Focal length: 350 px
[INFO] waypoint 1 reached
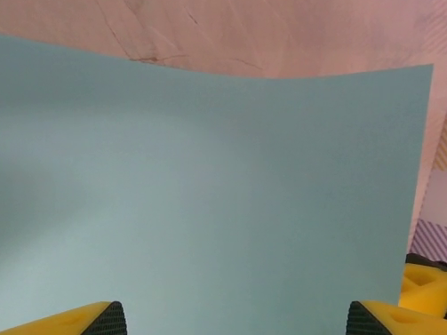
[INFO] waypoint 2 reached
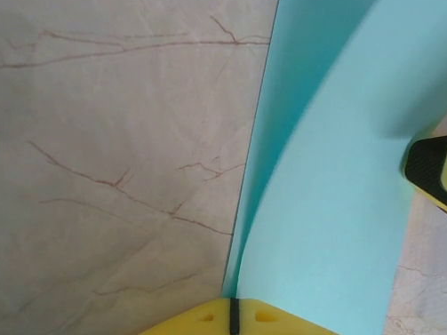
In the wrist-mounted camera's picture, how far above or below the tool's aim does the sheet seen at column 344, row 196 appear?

1.9 cm up

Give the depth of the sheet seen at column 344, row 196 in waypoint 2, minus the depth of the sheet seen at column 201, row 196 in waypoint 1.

-4.6 cm

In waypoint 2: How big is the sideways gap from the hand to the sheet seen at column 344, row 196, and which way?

3.6 cm right

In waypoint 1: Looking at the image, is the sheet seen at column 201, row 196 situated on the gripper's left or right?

left

